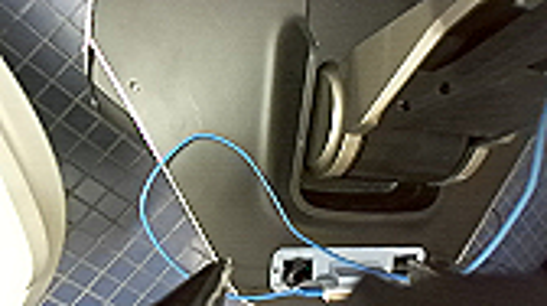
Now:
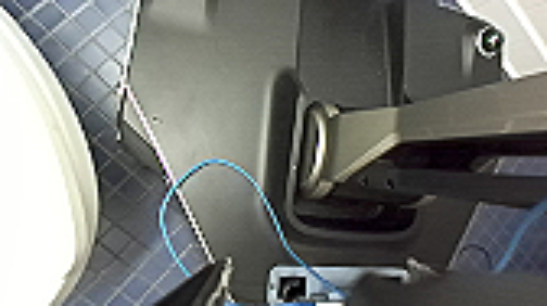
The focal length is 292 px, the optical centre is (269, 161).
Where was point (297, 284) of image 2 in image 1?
[303, 267]
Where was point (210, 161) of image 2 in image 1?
[199, 136]
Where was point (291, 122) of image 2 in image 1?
[300, 85]
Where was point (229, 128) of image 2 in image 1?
[223, 94]
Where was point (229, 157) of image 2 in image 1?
[223, 131]
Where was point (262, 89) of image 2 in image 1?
[263, 44]
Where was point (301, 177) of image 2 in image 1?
[310, 156]
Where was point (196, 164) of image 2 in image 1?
[183, 139]
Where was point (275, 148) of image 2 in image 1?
[279, 117]
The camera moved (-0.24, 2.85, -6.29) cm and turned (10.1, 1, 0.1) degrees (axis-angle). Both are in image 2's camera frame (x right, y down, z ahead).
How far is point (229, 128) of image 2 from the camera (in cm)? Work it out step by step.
Same point in image 1: (223, 94)
Lens distortion: small
With the camera's turn undone = (223, 94) rotated by (-10.1, -1, -0.1) degrees = (219, 147)
Parallax in y = 147 - 128 = 19 px
Pixels from centre = 147 - 161 = -14 px
Depth = (focal length × move down - pixels from centre × move ahead) / parallax = (292 × 2.85 - (-14) × (-6.29)) / 19 = (832.2 - 88.06) / 19 = 744.14 / 19 = 39.2 cm
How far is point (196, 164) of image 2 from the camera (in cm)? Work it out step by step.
Same point in image 1: (183, 139)
Lens distortion: small
With the camera's turn undone = (183, 139) rotated by (-10.1, -1, -0.1) degrees = (177, 191)
Parallax in y = 191 - 164 = 27 px
Pixels from centre = 191 - 161 = 30 px
Depth = (focal length × move down - pixels from centre × move ahead) / parallax = (292 × 2.85 - 30 × (-6.29)) / 27 = (832.2 - (-188.7)) / 27 = 1020.9 / 27 = 37.8 cm
